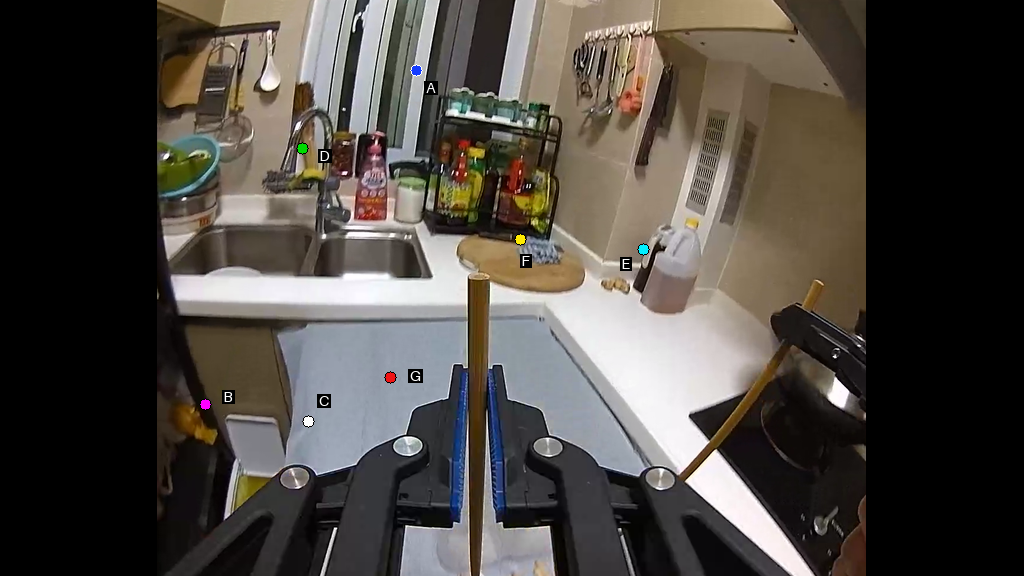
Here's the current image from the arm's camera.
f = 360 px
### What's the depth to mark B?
around 59.4 centimetres

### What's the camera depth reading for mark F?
around 111.4 centimetres

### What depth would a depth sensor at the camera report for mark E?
around 99.8 centimetres

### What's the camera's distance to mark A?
around 105.1 centimetres

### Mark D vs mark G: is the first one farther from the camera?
yes

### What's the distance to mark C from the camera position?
around 43.9 centimetres

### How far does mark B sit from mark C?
around 45.6 centimetres

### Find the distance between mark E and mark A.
around 93.9 centimetres

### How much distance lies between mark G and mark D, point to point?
around 89.5 centimetres

